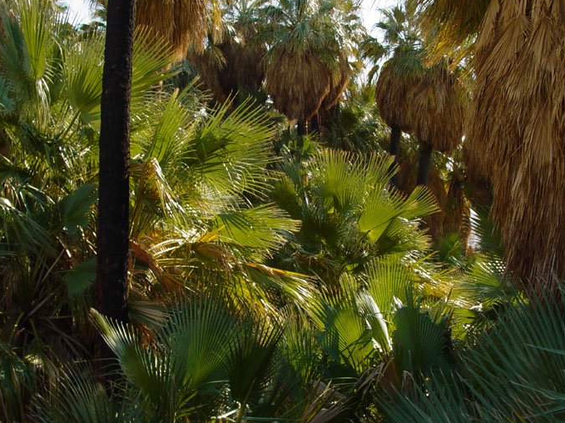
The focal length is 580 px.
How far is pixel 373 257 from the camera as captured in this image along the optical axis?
26.2ft

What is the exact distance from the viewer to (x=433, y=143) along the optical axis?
59.4 feet

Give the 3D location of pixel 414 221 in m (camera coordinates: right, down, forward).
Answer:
(1.93, 0.14, 8.40)

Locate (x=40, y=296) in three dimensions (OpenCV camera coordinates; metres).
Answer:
(-2.20, 0.77, 5.32)

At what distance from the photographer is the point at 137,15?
890 cm

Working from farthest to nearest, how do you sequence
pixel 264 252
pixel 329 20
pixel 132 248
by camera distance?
pixel 329 20 > pixel 264 252 > pixel 132 248

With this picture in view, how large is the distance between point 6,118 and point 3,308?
5.62 ft

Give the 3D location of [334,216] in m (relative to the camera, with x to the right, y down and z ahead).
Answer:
(0.74, 0.07, 8.24)

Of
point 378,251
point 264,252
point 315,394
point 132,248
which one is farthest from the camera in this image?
point 378,251

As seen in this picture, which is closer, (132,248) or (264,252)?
(132,248)

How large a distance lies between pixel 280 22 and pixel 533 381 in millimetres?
17193

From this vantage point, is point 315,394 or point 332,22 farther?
point 332,22

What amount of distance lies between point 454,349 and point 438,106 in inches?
567

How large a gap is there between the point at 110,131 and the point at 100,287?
1.28 meters

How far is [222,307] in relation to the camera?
382 cm

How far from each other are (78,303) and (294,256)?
344cm

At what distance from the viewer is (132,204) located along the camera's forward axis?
569 centimetres

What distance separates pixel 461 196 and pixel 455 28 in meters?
16.4

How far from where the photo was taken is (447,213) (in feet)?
71.0

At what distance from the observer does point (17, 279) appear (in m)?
5.18

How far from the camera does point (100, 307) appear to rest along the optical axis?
4.76 meters

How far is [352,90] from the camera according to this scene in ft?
80.0

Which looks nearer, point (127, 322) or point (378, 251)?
point (127, 322)
